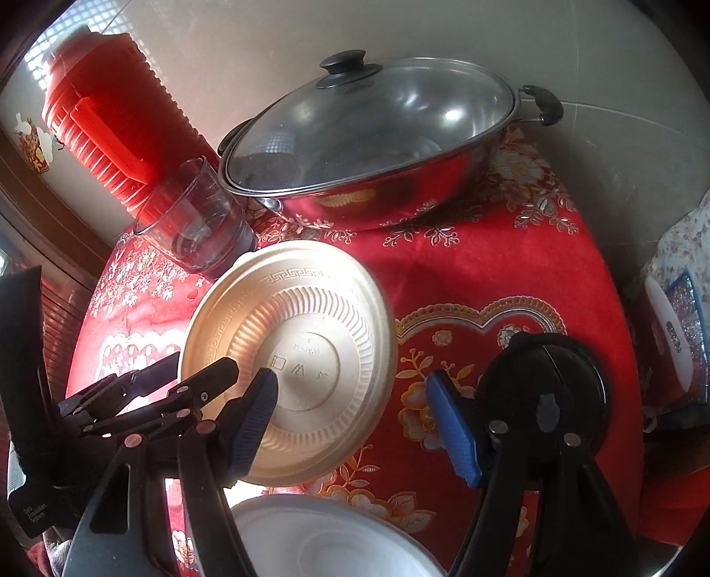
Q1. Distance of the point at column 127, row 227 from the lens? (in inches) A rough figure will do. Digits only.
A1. 20

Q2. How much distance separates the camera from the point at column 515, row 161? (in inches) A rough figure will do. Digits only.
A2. 8

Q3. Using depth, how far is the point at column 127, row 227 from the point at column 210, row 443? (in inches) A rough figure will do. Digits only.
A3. 28

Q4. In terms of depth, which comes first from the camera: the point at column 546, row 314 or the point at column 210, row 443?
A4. point at column 210, row 443

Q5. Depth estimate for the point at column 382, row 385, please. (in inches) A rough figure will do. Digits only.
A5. 4

